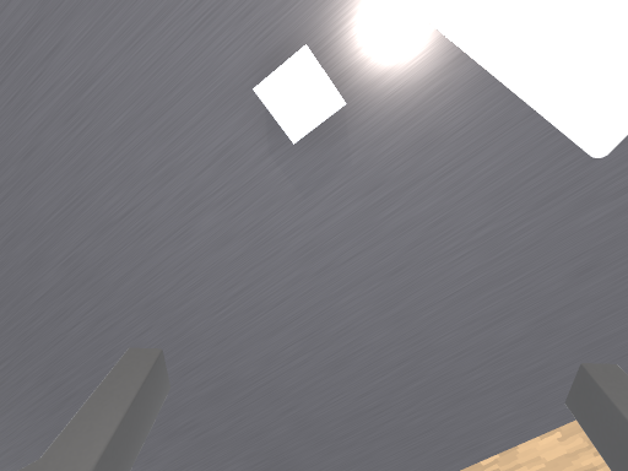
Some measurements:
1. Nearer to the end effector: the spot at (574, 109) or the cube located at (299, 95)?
the cube located at (299, 95)
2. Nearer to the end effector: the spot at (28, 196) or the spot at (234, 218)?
the spot at (234, 218)
